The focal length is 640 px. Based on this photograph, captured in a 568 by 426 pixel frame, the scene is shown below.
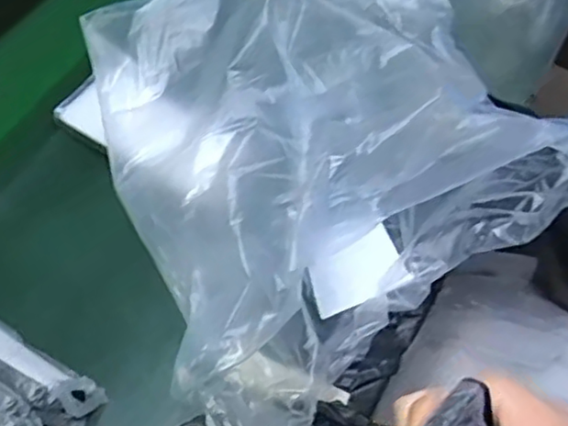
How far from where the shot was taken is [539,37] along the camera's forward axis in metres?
0.689

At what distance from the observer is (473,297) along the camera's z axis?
0.778 m

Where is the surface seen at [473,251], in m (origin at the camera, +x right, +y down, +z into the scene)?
(0.143, 0.029, 0.503)

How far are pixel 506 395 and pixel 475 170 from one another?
165 mm

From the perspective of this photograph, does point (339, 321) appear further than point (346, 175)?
Yes

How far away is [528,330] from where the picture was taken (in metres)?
0.735

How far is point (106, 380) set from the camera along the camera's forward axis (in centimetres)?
45.6

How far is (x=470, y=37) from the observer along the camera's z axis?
2.337 feet

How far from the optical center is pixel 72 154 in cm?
55.0

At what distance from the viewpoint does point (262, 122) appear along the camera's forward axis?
1.498 feet

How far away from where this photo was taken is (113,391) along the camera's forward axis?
45.4 centimetres

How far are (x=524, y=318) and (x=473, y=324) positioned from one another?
0.061 metres

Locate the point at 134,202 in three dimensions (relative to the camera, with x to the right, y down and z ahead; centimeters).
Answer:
(-11.1, -0.8, 46.9)

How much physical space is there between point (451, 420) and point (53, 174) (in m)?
0.388

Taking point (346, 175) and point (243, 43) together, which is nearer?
point (346, 175)

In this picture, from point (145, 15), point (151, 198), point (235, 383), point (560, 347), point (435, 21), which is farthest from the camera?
point (560, 347)

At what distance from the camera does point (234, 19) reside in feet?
1.667

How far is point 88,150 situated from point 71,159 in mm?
18

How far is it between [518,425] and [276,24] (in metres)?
0.335

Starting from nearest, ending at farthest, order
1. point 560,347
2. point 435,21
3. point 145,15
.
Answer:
1. point 145,15
2. point 435,21
3. point 560,347

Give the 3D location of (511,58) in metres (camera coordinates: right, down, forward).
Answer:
(0.240, -0.164, 0.702)

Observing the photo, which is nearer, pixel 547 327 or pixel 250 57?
pixel 250 57

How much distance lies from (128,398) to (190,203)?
0.149m
